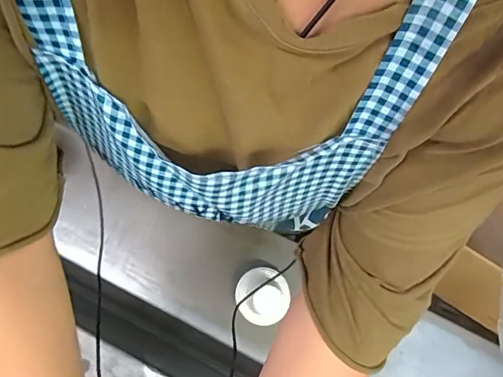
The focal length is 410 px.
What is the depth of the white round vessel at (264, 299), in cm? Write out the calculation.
Edges: (262, 266), (262, 326)
True size ≈ 10.8 cm
Size in pixels = 326 - 266 = 60 px
Depth = focal length × true size / size in pixels = 410 × 10.8 / 60 = 73.8 cm
